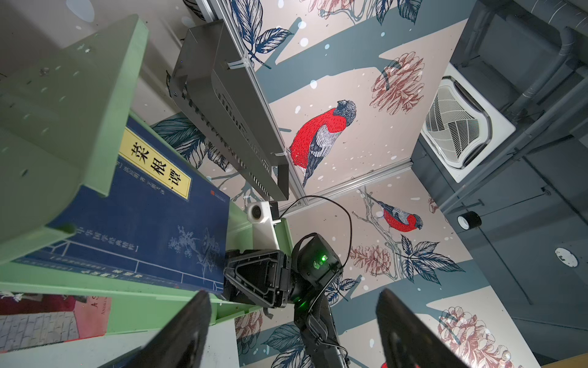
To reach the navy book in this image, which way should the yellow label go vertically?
down
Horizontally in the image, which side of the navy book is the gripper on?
right
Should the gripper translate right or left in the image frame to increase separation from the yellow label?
right
